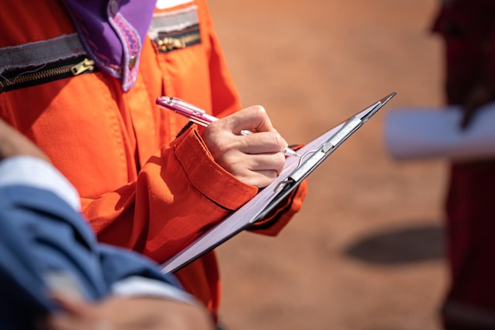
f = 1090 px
Query: I want to know how far the pen at pixel (201, 115) is from the camera. Report lengths in centimeters.
Result: 104.4
Query: Longest side of the pen at pixel (201, 115) — how long? Report lengths in centimeters.
Result: 14.7
Query: Distance of the clipboard at pixel (274, 188) from the lens? Report lengths in centimeters.
Result: 95.9
Query: Could you work out the distance between the pen at pixel (201, 115) and the clipboard at pixel (274, 188)? Report lengths in centimeters.
Result: 12.9
